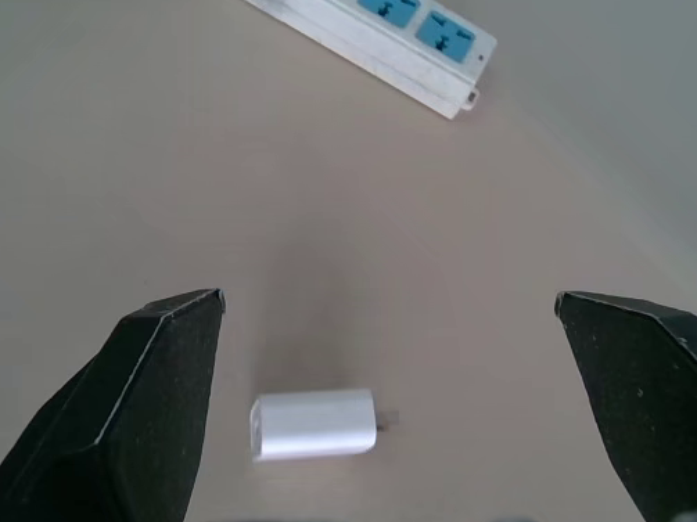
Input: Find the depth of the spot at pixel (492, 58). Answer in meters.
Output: Looks like 0.400 meters.
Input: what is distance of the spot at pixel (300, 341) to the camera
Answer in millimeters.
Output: It's about 262 millimeters away.
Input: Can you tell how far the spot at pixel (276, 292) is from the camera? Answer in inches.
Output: Estimated at 10.6 inches.
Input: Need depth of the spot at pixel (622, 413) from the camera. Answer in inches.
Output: Roughly 3.2 inches.
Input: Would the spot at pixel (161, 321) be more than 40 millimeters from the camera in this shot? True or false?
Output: True
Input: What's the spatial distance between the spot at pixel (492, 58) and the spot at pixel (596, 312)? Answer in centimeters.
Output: The distance is about 35.3 centimeters.
